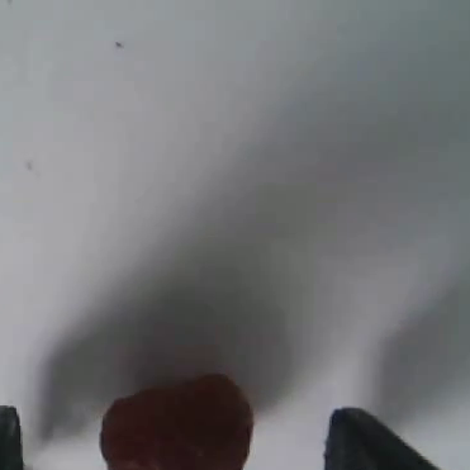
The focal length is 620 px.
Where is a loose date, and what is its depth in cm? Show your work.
Position in the image: (177, 437)
Edge pixels: (104, 460), (252, 426)
Apparent size = √((252 − 104)² + (460 − 426)²) = 152 px
Real size ≈ 2.9 cm
Distance from the camera = focal length × real size / apparent size = 620 × 2.9 / 152 = 11.8 cm
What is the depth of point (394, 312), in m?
0.132
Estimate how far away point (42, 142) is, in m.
0.121
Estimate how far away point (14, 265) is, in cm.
12.6
